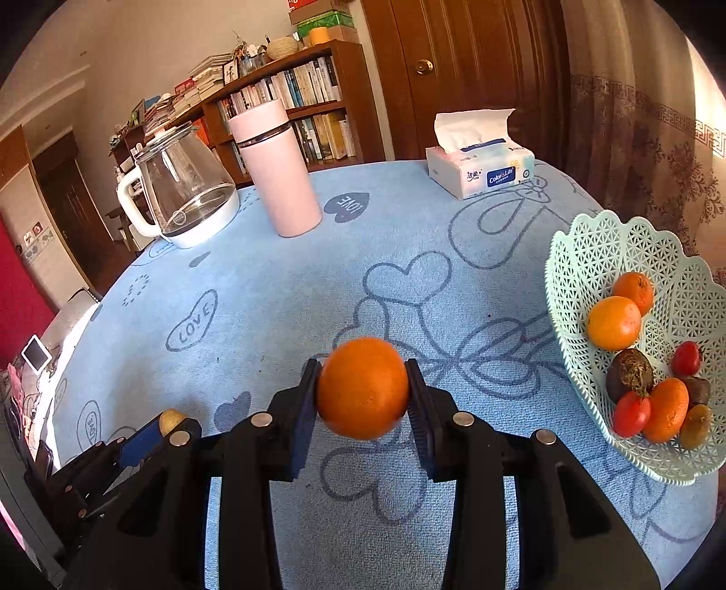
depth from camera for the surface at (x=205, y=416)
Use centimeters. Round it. 18 cm
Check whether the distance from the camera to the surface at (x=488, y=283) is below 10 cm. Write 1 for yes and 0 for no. 0
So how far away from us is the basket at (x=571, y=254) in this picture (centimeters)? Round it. 16 cm
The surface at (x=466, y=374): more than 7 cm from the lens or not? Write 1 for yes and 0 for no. 1
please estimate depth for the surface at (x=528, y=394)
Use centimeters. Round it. 14 cm
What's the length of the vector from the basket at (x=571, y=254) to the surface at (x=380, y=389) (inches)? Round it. 7 in
